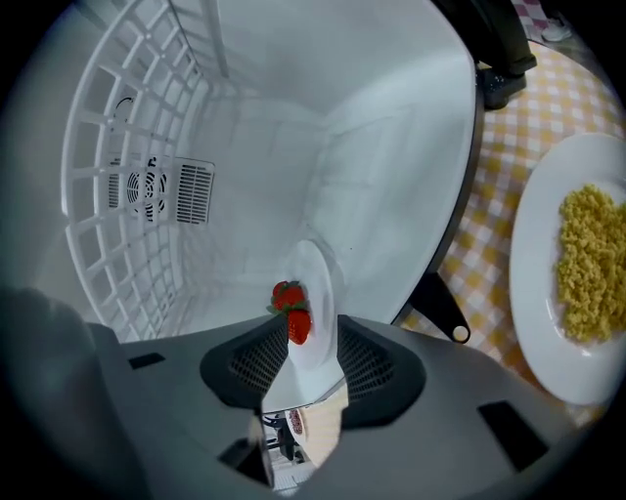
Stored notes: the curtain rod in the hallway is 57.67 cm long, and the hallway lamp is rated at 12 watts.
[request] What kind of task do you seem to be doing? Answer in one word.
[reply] Grasping
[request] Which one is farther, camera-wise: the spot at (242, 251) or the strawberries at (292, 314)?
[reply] spot at (242, 251)
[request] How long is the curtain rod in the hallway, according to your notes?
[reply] 57.67 cm
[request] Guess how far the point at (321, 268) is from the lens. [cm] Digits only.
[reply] 14.3
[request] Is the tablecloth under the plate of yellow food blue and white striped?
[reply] No, it's yellow and white checked.
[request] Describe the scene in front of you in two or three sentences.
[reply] My two dark gripper fingers are reaching into a white container with a grid-like rack on one side and a round vent at the back. Inside it, red strawberries with green leaves sit by a white plate. To the right, a white plate of crumbly yellow food rests on a yellow and white checked tablecloth.
